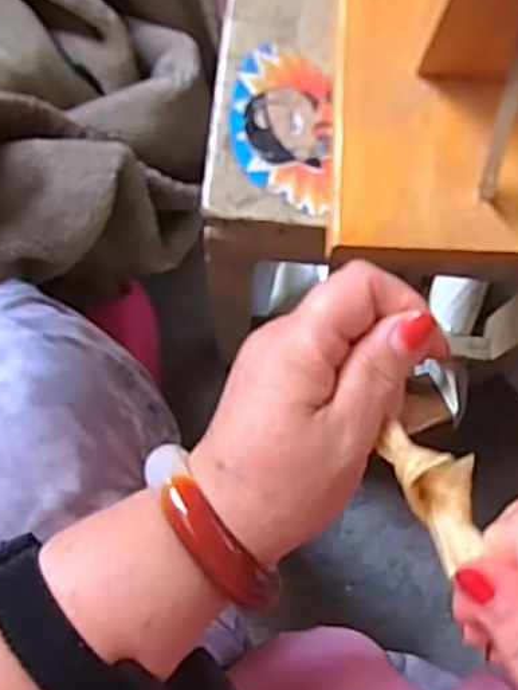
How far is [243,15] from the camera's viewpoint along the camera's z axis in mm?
397

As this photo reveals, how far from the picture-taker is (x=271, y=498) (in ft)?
0.883

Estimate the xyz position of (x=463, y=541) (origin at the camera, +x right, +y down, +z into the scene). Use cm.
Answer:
(6.8, 6.5, 25.1)

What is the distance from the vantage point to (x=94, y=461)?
32.8cm

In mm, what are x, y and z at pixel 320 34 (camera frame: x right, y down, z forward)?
(32, -157, 398)

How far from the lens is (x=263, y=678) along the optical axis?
36.1cm

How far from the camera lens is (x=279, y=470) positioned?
266 mm

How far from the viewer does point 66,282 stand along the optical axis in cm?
71.5

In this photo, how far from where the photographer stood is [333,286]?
0.913 ft

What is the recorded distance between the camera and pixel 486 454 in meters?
0.778

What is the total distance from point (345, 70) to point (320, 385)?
172 millimetres

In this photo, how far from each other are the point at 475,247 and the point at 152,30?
21.14 inches

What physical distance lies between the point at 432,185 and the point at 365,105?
0.162 ft

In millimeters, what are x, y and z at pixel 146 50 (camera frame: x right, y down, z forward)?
(-104, -282, 765)

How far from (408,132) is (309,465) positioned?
0.586 feet

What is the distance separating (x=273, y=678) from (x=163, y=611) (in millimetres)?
124

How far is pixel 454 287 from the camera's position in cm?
63.4

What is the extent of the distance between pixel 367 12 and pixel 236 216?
0.375ft
